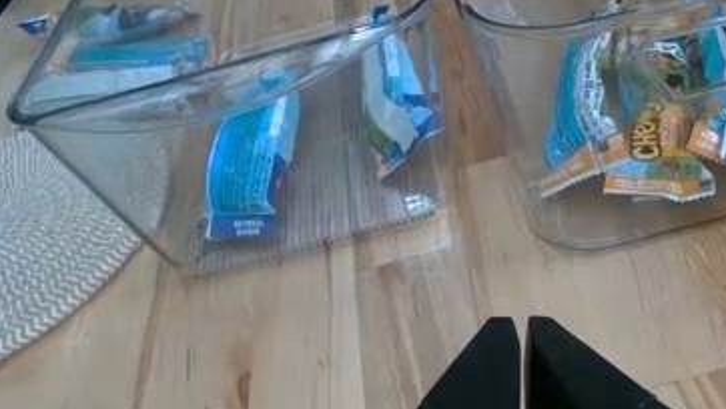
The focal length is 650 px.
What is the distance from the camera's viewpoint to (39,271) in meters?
0.343

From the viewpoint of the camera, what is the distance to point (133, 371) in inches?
10.84

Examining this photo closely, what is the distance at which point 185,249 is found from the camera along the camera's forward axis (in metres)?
0.291

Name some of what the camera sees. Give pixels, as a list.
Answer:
- clear bins (235,89)

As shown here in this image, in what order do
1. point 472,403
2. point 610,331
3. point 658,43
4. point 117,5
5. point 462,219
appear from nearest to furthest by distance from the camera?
point 472,403
point 658,43
point 610,331
point 462,219
point 117,5

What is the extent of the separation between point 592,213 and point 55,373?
0.234 m

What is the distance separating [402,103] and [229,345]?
0.120m

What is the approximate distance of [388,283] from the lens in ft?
0.886

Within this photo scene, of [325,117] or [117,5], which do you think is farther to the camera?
[117,5]

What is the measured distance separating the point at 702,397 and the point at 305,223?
0.570ft

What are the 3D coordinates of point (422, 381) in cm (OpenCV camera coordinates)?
(2.2, 6.4, 23.0)

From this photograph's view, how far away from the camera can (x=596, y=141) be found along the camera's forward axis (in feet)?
0.748

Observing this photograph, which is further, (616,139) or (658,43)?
(616,139)

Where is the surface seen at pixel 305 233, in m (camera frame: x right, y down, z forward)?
(-0.024, 0.013, 0.297)

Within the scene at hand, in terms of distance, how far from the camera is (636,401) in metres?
0.068

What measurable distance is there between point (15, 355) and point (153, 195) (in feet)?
0.365

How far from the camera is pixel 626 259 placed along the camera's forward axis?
9.51 inches

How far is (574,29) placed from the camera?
0.578ft
